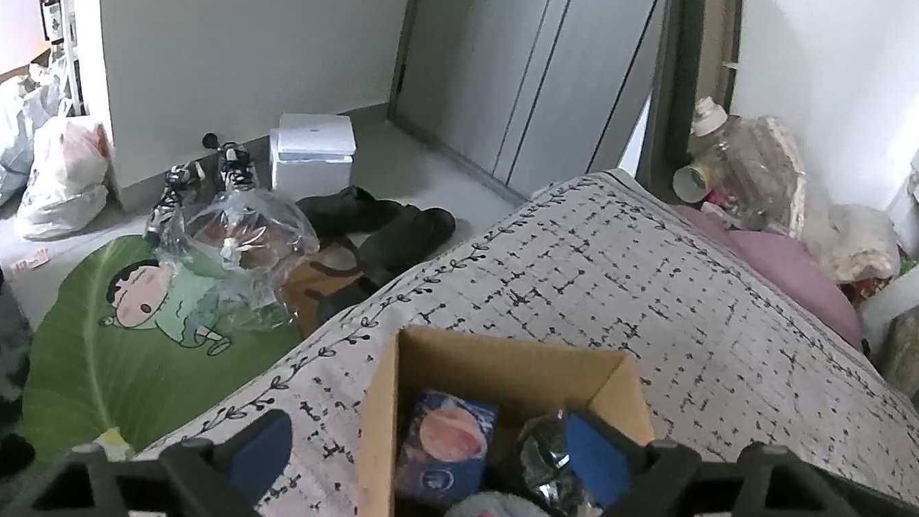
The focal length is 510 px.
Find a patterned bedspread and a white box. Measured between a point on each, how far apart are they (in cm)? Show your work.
Patterned bedspread: pixel (594, 264), depth ≈ 51.5 cm
White box: pixel (310, 148), depth ≈ 118.5 cm
Difference across the image ≈ 57.3 cm
Depth difference = 118.5 - 51.5 = 67.0 cm
Straight-line distance = √(difference across the image² + depth difference²) = √(57.3² + 67.0²) = 88.2 cm
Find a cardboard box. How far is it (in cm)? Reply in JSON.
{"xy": [526, 378], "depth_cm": 32.2}
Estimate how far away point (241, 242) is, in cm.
105.2
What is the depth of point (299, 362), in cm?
37.3
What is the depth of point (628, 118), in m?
1.118
